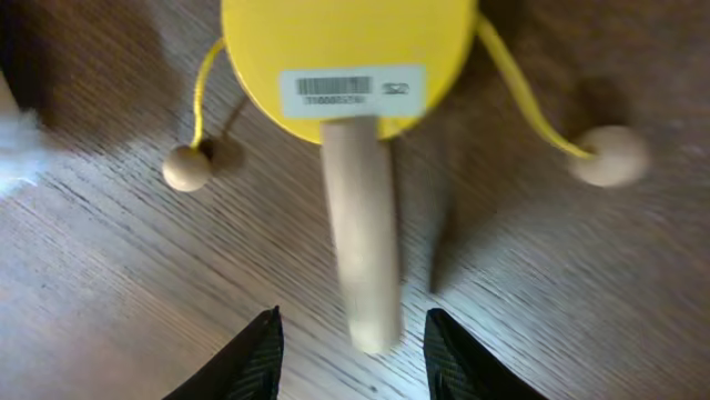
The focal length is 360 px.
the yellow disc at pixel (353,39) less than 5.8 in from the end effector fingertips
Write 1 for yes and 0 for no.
1
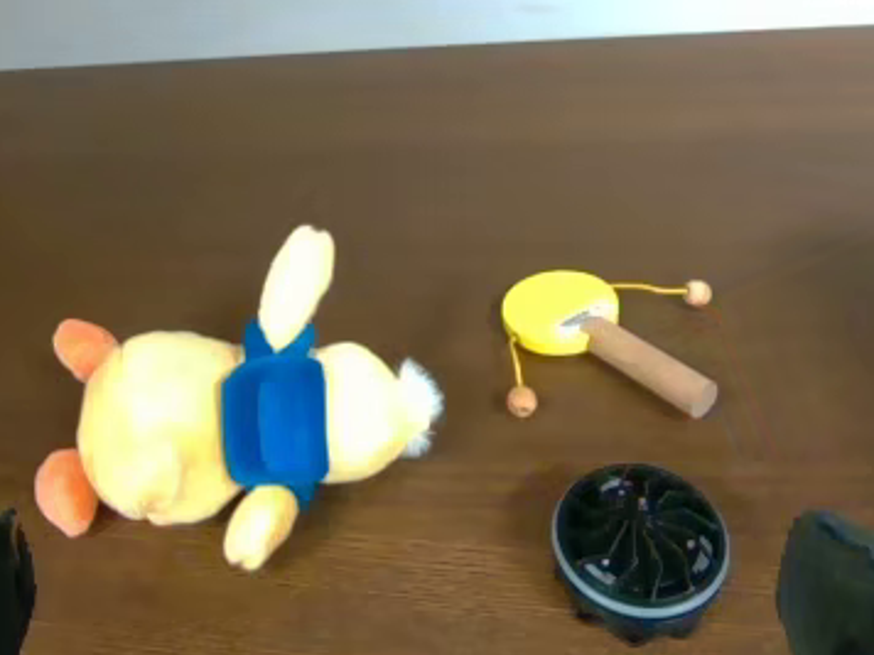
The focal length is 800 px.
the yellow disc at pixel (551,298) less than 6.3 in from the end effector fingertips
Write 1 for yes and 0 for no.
0
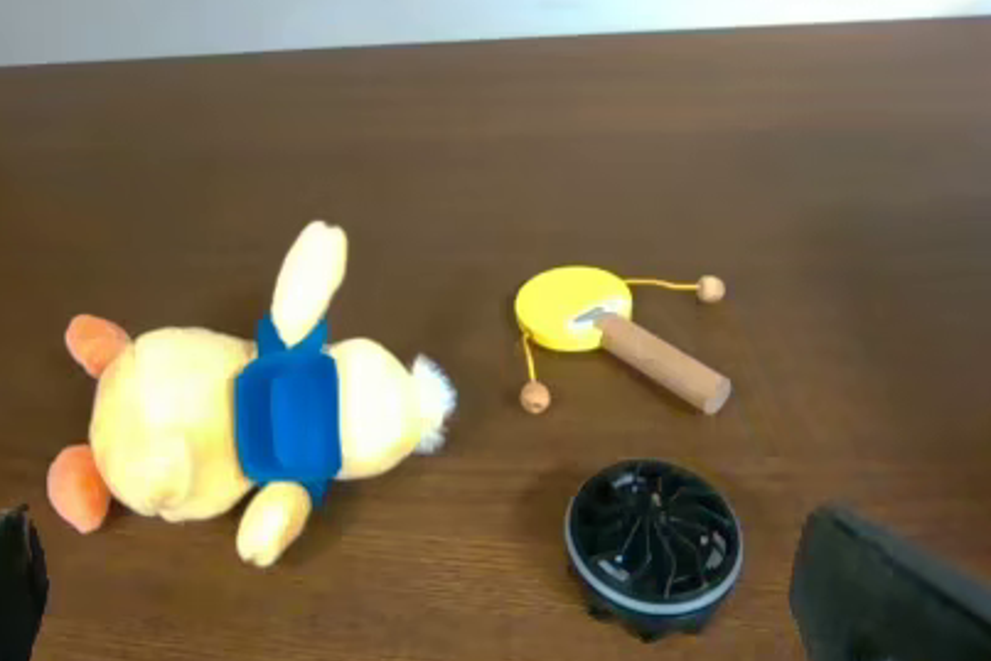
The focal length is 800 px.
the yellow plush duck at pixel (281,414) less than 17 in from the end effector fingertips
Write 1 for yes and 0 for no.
1
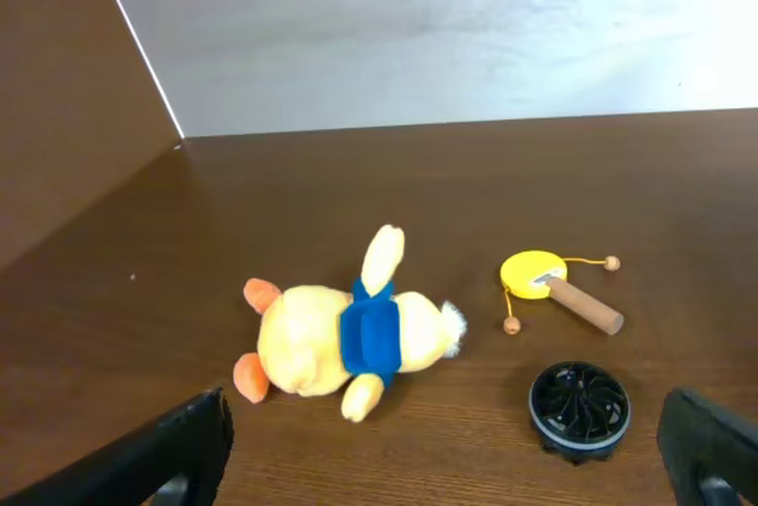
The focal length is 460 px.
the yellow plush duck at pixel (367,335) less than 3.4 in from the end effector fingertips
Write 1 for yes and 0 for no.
0
